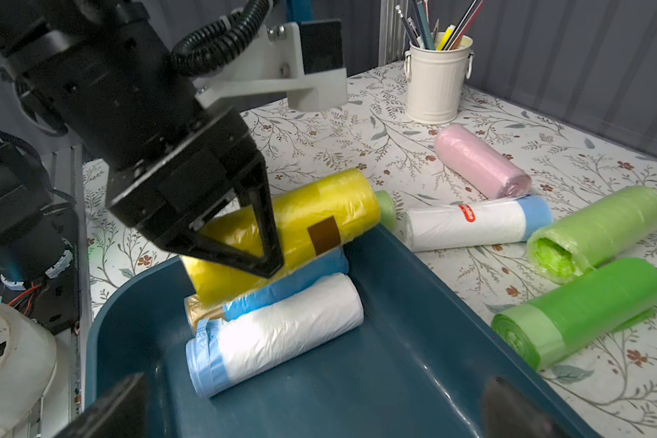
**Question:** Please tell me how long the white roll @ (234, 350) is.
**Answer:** about 14.4 centimetres

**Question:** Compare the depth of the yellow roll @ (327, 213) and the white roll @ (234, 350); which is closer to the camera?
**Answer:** the yellow roll

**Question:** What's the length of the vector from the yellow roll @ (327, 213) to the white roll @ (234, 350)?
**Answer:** about 12.8 centimetres

